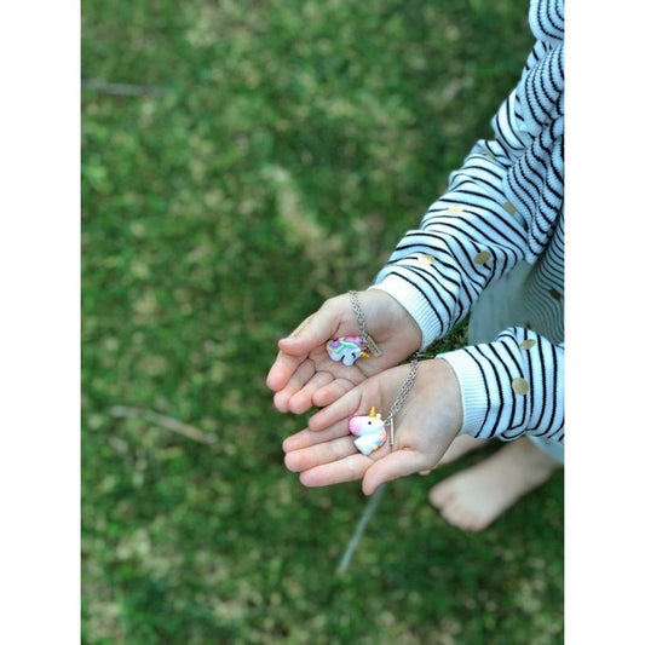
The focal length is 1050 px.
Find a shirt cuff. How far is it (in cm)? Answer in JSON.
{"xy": [468, 390], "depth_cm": 67.7}
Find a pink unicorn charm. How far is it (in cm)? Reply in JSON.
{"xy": [368, 432], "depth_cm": 68.3}
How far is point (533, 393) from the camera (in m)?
0.67
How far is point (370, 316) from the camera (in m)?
0.69
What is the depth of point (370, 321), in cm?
69.6
